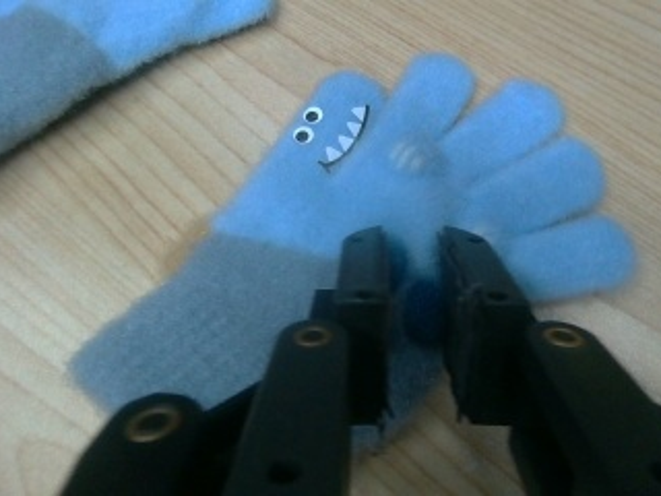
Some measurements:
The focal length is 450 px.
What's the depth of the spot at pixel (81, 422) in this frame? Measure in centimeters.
Estimated at 11.0 centimeters.
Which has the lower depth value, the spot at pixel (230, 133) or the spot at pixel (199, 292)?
The spot at pixel (199, 292), it seems.
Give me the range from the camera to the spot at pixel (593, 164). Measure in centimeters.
Around 11.8 centimeters.
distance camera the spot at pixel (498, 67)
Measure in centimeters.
13.3 centimeters, roughly.
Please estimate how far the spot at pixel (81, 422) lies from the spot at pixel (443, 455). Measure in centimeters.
Around 8.5 centimeters, point to point.
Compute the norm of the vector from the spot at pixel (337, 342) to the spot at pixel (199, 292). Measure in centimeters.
It comes to 4.1 centimeters.
